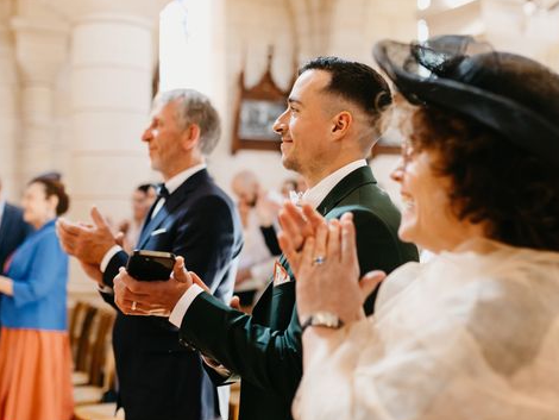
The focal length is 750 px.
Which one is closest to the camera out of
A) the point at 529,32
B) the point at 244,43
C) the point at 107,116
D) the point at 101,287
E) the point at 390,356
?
the point at 390,356

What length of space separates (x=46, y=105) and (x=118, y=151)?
14.4ft

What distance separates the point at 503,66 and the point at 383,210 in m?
0.66

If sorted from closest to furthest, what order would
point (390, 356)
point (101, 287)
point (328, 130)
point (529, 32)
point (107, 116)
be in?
point (390, 356) → point (328, 130) → point (101, 287) → point (107, 116) → point (529, 32)

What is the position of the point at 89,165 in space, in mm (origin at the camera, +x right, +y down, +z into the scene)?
(-1205, -281, 4825)

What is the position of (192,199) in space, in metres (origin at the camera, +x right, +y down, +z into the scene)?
(-0.30, -0.04, 2.60)

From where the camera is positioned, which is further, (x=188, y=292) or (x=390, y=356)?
(x=188, y=292)

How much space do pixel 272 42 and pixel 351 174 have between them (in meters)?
8.70

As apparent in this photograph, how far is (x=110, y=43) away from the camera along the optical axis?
4.76 m

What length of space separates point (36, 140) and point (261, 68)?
314cm

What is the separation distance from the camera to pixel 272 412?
5.76 feet

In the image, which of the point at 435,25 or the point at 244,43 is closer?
the point at 435,25

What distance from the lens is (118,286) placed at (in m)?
1.78

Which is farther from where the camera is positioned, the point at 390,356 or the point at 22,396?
the point at 22,396

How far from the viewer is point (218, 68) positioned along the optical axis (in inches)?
396

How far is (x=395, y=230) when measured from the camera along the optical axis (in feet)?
5.61

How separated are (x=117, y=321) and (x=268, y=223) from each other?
285 centimetres

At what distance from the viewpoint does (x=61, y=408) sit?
4049 mm

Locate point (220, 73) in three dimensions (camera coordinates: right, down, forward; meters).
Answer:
(-0.79, -1.83, 10.04)

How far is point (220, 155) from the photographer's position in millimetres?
9916

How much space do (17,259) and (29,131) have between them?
5.07m

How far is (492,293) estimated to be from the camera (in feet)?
3.36

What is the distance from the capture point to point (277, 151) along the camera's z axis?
33.9 ft
